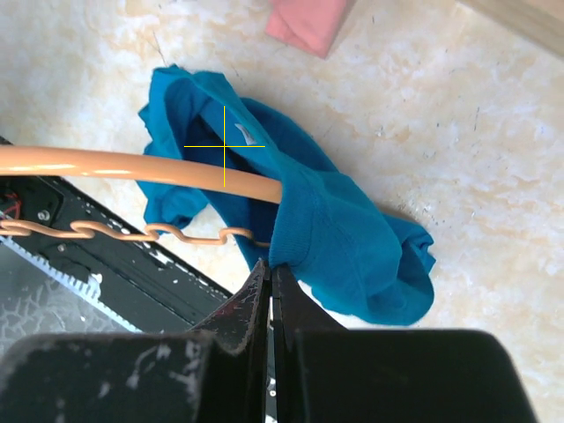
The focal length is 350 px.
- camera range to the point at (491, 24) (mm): 349
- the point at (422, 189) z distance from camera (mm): 389
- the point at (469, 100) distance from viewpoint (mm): 365
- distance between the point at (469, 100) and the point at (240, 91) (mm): 254
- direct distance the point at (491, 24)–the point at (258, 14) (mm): 245
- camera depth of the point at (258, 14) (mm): 387
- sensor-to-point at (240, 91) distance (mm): 406
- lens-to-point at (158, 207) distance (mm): 390
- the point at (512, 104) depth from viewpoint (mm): 359
